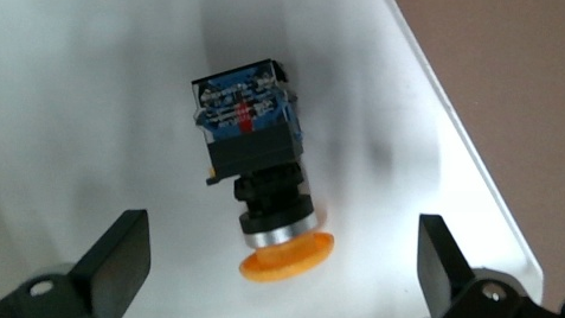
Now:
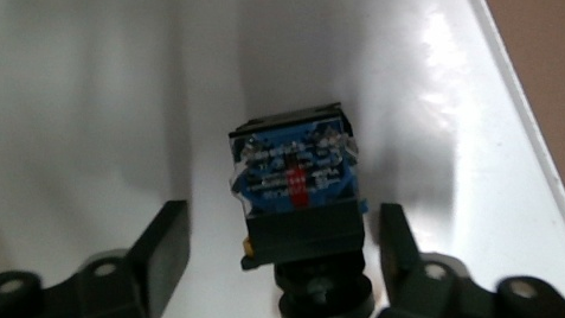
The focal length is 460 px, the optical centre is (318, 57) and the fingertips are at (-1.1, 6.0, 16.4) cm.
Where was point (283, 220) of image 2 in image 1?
[234, 142]
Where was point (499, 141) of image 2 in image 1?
[407, 84]
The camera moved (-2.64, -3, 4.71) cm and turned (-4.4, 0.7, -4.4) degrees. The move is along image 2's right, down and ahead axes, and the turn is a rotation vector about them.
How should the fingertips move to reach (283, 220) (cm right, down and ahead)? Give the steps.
Match in image 1: (234, 142)
Lens distortion: small
Corrected for the turn = (234, 142) rotated by (4.4, -0.7, 4.4) degrees = (224, 99)
Shift in y = 99 − 220 = -121 px
Pixels from centre = 99 − 57 = 42 px
Depth = (focal length × move down − pixels from centre × move ahead) ÷ shift = (460 × (-3) − 42 × 4.71) ÷ (-121) = (-1380 − 197.82) ÷ (-121) = -1577.82 ÷ (-121) = 13.0 cm
Right of the camera = (x − centre x) × depth ÷ focal length = (283 − 318) × 13.0 ÷ 460 = -1.0 cm
Down from the camera = (y − centre y) × depth ÷ focal length = (220 − 57) × 13.0 ÷ 460 = 4.6 cm
Offset = (right, down, depth) − fingertips = (-1.0, 4.6, 13.0) − (-1.1, 6.0, 16.4) = (0.1, -1.4, -3.4) cm
Between the fingers? maybe
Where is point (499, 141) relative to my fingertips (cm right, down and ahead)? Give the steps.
Match in image 1: (407, 84)
Lens distortion: small
Corrected for the turn = (407, 84) rotated by (4.4, -0.7, 4.4) degrees = (400, 55)
Shift in x = 400 − 499 = -99 px
Pixels from centre = 400 − 318 = 82 px
Depth = (focal length × move right − pixels from centre × move ahead) ÷ shift = (460 × (-2.64) − 82 × 4.71) ÷ (-99) = (-1214.4 − 386.22) ÷ (-99) = -1600.62 ÷ (-99) = 16.2 cm
Right of the camera = (x − centre x) × depth ÷ focal length = (499 − 318) × 16.2 ÷ 460 = 6.4 cm
Down from the camera = (y − centre y) × depth ÷ focal length = (141 − 57) × 16.2 ÷ 460 = 3.0 cm
Offset = (right, down, depth) − fingertips = (6.4, 3.0, 16.2) − (-1.1, 6.0, 16.4) = (7.5, -3.0, -0.2) cm
Between the fingers? no
